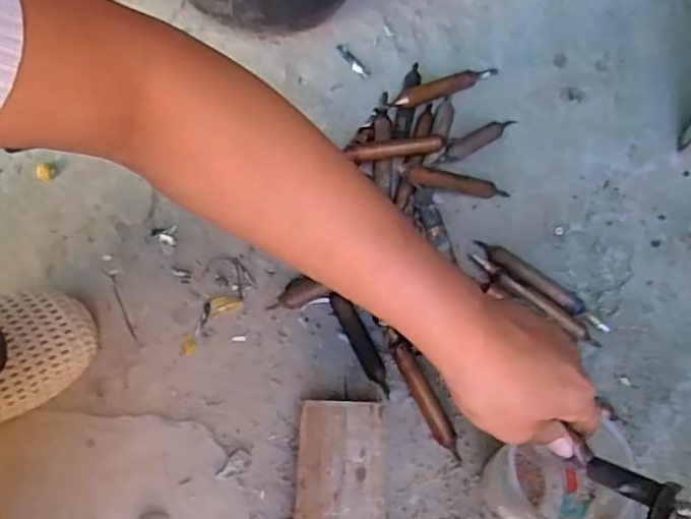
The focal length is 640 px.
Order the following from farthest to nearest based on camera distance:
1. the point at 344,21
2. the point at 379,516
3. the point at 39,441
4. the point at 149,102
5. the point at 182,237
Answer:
the point at 344,21, the point at 182,237, the point at 39,441, the point at 379,516, the point at 149,102

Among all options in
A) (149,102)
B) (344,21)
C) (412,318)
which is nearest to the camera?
(149,102)

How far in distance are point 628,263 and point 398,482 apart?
31.3 centimetres

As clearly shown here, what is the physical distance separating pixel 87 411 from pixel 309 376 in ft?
0.649

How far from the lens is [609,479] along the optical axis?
15.80 inches

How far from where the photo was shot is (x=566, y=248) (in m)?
0.641

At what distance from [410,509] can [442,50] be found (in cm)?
47.0

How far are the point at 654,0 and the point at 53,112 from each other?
704 millimetres

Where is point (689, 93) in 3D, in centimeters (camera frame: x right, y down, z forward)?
(36.5, -17.6, 67.4)

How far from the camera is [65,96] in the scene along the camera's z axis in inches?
9.79

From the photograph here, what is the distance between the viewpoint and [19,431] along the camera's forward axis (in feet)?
1.805

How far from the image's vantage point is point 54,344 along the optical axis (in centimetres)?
54.1

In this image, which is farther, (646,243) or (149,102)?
(646,243)

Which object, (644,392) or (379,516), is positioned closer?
(379,516)

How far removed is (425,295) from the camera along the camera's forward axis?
324 millimetres

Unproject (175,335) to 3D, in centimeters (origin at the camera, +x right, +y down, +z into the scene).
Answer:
(-15.8, 7.0, 59.0)

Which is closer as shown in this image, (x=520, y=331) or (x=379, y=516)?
(x=520, y=331)

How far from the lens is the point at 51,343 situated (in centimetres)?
54.0

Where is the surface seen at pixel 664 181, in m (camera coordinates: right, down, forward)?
(0.328, -0.080, 0.655)

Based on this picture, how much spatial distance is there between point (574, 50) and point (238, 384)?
0.502 m

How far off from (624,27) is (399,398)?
482mm

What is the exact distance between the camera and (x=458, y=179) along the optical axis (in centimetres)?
63.8

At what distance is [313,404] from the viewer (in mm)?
529
